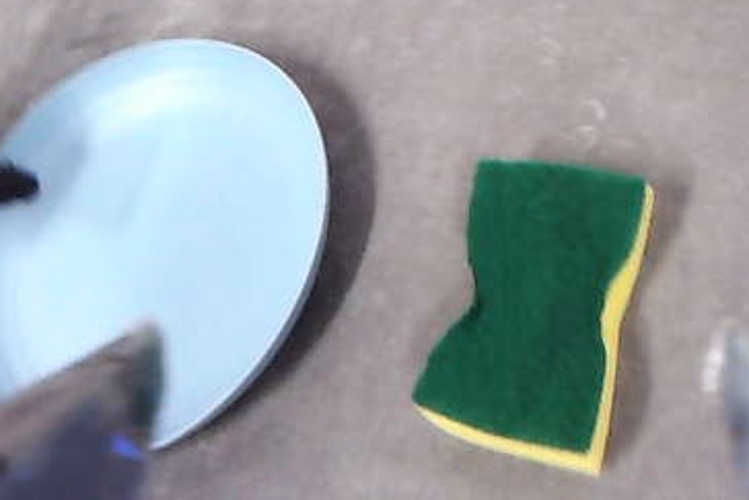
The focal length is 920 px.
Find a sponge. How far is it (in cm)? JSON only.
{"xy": [536, 307], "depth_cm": 32.3}
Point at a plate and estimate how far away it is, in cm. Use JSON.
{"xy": [163, 223], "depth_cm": 44.1}
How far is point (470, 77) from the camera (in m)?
0.416
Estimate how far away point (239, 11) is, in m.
0.492
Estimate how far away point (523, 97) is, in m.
0.401
